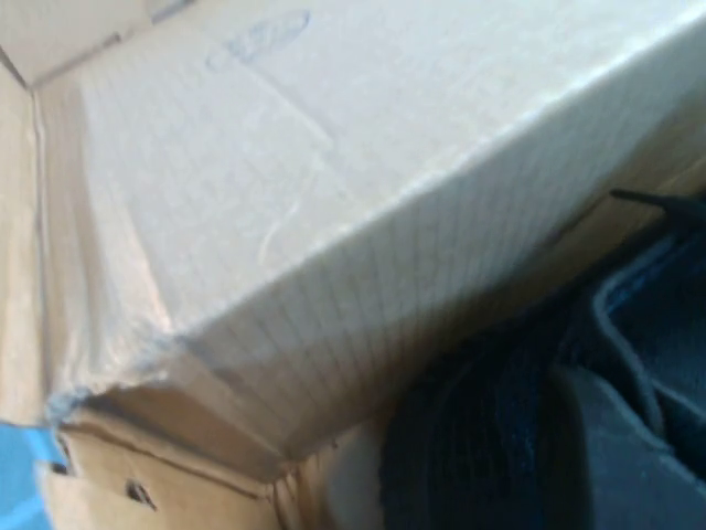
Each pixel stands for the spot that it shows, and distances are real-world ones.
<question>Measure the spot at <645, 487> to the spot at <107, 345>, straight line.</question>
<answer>84 millimetres.</answer>
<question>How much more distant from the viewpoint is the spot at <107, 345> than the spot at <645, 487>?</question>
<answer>43 millimetres.</answer>
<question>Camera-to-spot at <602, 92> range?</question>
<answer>120 millimetres.</answer>
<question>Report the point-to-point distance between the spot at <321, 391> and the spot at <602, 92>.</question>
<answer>94 millimetres.</answer>
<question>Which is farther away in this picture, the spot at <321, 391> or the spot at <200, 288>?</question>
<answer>The spot at <321, 391>.</answer>
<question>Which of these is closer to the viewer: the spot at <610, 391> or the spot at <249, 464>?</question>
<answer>The spot at <610, 391>.</answer>
